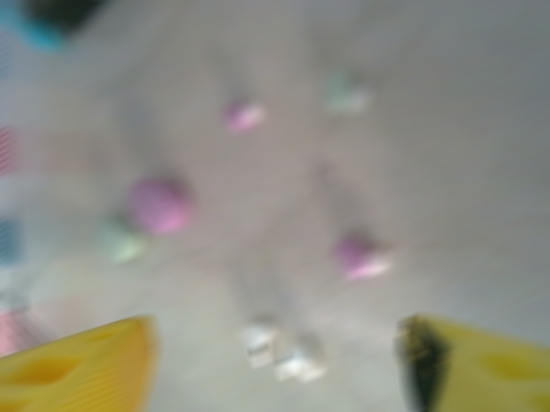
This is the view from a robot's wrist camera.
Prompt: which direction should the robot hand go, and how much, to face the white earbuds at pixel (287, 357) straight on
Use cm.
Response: Right: 0.9cm, down: 11.1cm

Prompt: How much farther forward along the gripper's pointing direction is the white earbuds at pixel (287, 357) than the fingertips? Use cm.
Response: Approx. 8.4cm

